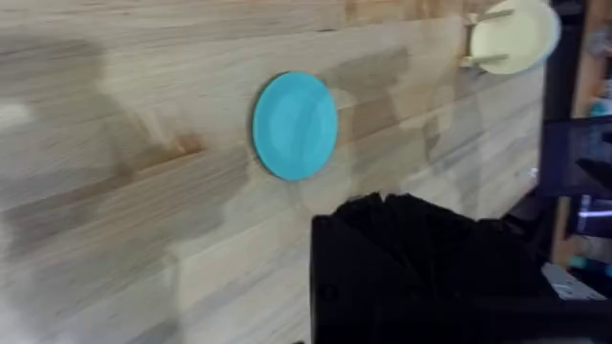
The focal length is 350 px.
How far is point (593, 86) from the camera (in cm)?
175.5
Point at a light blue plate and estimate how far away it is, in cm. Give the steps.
Position in the image: (294, 116)
Edges: (295, 72), (295, 180)
Size in pixels = 180 − 72 = 108 px
Real size ≈ 11.5 cm
Depth = focal length × real size ÷ size in pixels = 350 × 11.5 ÷ 108 = 37.3 cm
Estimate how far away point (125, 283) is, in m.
0.289
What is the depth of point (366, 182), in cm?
47.7
